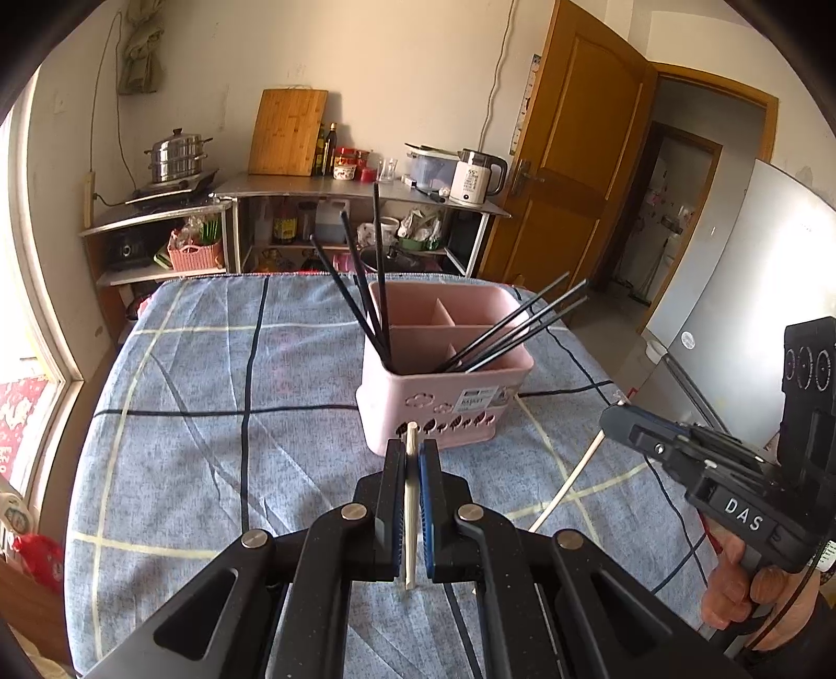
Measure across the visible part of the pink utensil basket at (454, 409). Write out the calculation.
Real span ≈ 17.0 cm
Edges: (441, 447), (450, 283)
Apparent span = √((450 − 441)² + (447 − 283)²) = 164 px
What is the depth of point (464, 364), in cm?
26.9
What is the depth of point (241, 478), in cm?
25.4
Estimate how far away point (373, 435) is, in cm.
31.2
